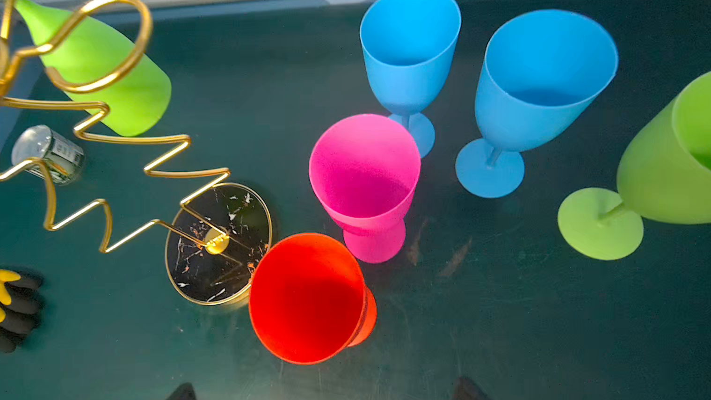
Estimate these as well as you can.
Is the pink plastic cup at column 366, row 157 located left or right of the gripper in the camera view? right
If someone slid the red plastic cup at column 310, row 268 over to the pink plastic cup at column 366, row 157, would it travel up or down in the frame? up
